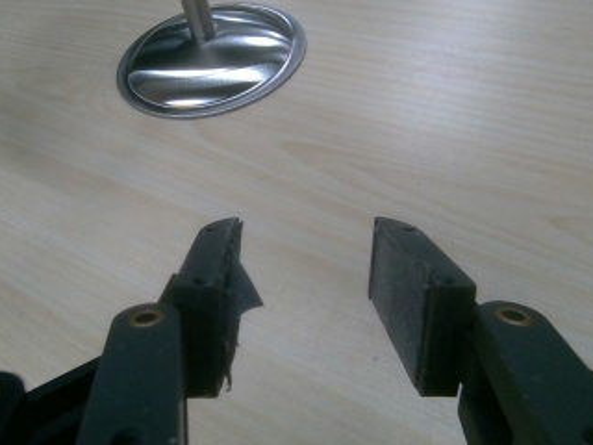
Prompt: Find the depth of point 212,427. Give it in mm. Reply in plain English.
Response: Point 212,427 has a depth from the camera of 180mm.

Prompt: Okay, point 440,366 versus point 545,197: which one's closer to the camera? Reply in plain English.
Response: Weighing point 440,366 against point 545,197 for camera distance, the nearer is point 440,366.

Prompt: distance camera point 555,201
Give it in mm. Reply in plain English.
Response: By my estimate, point 555,201 is 231mm from the camera.

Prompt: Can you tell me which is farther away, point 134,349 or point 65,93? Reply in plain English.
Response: Comparing point 65,93 and point 134,349, the more distant object is point 65,93.

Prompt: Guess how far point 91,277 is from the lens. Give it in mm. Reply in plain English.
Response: Along the camera's viewing axis, point 91,277 is 230mm out.

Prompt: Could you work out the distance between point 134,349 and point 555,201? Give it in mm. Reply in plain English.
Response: The direct distance between point 134,349 and point 555,201 works out to 241mm.

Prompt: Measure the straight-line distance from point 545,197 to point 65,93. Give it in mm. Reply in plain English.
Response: The estimated distance from point 65,93 to point 545,197 is 358mm.

